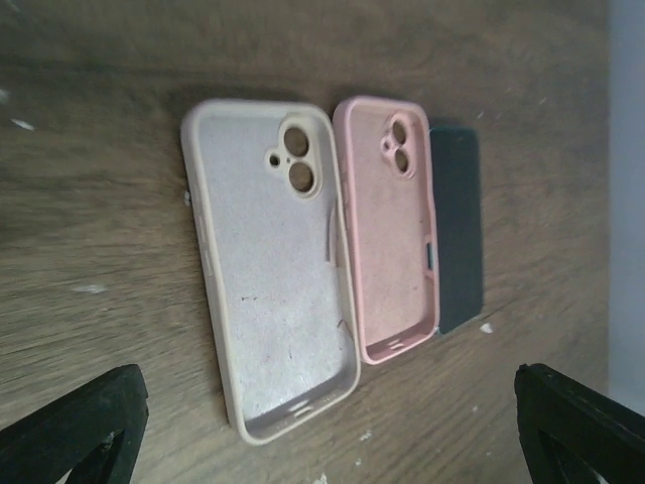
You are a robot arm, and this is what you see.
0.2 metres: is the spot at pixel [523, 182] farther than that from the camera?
yes
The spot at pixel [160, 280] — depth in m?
0.157
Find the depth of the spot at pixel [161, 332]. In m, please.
0.158
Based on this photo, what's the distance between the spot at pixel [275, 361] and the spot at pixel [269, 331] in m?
0.016
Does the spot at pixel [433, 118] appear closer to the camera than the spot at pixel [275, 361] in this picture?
no
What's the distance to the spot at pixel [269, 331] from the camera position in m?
0.188
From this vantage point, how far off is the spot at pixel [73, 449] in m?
0.070
